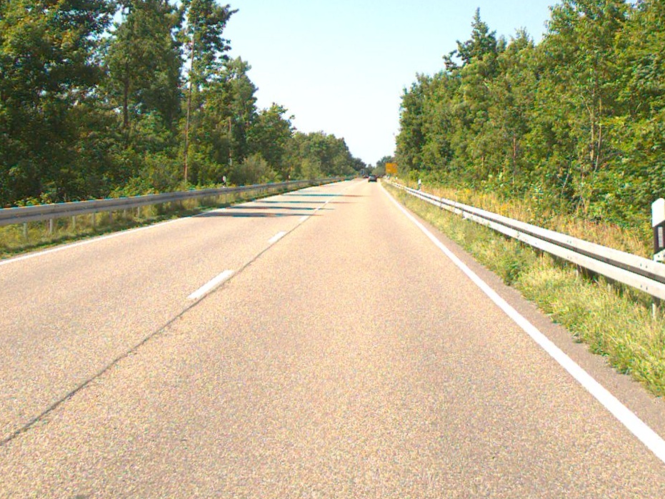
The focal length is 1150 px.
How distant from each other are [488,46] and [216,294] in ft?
183

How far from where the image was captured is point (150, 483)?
5.94m

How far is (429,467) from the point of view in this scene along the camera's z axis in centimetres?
619

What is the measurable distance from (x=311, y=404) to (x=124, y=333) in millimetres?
3861

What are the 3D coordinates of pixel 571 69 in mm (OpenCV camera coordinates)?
(6889, -4931, 32851)

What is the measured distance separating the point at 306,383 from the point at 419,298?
19.8 ft

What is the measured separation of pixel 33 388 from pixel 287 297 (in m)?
6.16

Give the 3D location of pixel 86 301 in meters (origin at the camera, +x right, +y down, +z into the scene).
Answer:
(-2.92, 0.58, 13.91)

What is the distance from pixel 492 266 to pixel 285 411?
12.2 meters

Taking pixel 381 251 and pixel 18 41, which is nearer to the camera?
pixel 381 251

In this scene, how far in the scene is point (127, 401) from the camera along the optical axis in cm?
789

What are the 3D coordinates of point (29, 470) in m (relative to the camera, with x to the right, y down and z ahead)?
(-1.56, 1.08, 6.13)

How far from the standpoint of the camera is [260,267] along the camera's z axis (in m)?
18.8

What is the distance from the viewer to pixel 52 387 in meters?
8.44

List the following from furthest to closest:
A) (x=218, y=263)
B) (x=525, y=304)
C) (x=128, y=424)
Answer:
(x=218, y=263), (x=525, y=304), (x=128, y=424)

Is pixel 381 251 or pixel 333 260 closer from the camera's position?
pixel 333 260

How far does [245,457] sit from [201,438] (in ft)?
1.91

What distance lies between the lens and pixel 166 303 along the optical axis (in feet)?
44.6

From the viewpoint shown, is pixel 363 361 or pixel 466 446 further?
pixel 363 361

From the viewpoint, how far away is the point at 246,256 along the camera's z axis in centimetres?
2128

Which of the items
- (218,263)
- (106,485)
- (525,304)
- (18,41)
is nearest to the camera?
(106,485)

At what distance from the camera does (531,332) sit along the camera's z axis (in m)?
11.4

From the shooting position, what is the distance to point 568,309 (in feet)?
40.2
